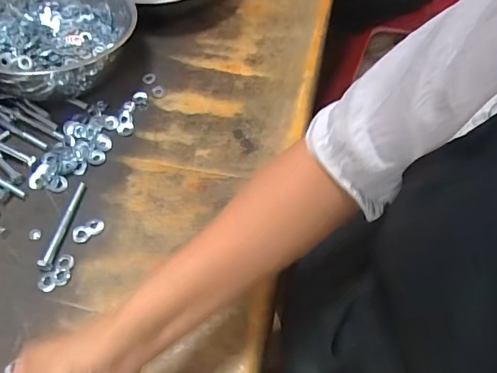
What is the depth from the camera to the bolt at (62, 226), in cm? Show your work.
Opposite edges: (86, 185), (41, 270)
Physical size across the line of sight: about 11.3 cm
Size in pixels = sqrt((86 - 41)^2 + (270 - 185)^2) = 96 px
Focal length: about 430 px
Depth = focal length * physical size / size in pixels = 430 * 11.3 / 96 = 50.6 cm
